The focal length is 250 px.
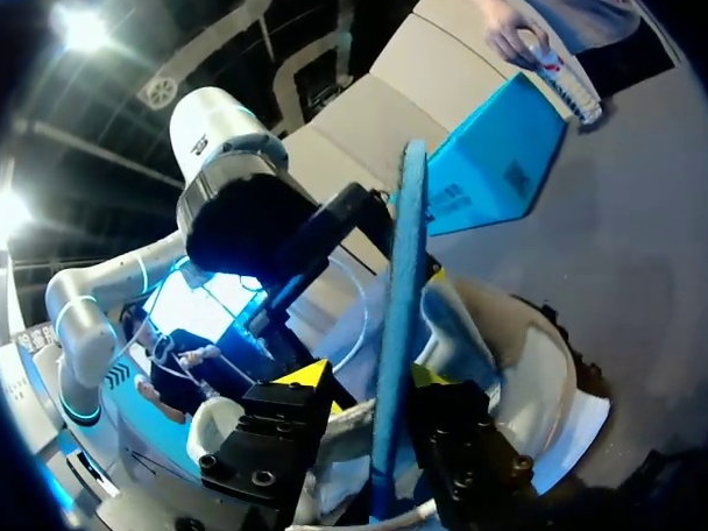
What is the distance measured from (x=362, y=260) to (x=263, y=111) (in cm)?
438.5

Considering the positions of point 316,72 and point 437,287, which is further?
point 316,72

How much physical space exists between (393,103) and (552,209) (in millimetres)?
2204

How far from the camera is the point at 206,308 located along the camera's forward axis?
5.094 ft

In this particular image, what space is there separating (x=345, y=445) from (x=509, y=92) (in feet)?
1.632

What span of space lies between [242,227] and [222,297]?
1795 millimetres

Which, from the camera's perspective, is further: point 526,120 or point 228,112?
point 526,120

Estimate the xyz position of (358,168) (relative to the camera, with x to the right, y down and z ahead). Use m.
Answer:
(0.028, -0.809, 1.930)

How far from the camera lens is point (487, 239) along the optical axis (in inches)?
13.19

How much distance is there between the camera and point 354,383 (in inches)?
14.84

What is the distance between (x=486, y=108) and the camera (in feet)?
0.863

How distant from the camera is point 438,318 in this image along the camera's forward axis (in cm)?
9.8

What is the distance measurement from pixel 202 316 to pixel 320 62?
521.5 centimetres

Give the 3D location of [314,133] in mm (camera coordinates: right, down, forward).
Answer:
(-350, -1147, 1894)

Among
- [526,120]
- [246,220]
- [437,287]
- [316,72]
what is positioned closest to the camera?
[437,287]

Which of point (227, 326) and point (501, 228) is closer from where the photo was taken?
point (501, 228)

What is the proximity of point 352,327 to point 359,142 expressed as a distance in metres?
1.776

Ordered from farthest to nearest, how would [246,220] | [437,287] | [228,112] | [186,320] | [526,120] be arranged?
[186,320], [526,120], [228,112], [246,220], [437,287]

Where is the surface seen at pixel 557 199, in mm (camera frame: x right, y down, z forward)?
(255, -86, 223)

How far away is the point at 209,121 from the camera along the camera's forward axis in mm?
169

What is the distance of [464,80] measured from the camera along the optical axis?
1430 millimetres

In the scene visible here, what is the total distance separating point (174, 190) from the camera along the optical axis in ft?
12.639

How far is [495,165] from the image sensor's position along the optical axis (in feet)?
0.876
